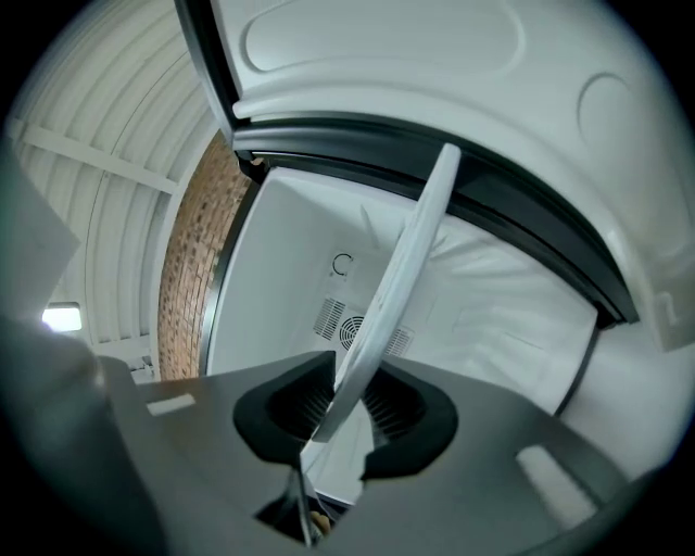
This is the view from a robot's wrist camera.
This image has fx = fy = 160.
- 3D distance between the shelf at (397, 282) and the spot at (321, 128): 9.2 centimeters.
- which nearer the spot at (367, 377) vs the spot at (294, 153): The spot at (367, 377).
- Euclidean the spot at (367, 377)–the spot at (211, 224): 97.1 centimeters.
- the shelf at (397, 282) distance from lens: 6.6 centimeters.
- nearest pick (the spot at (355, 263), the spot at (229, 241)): The spot at (229, 241).
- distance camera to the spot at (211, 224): 66.7 centimeters.
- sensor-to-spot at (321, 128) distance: 7.3 centimeters.
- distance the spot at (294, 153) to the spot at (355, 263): 24.0 centimeters.
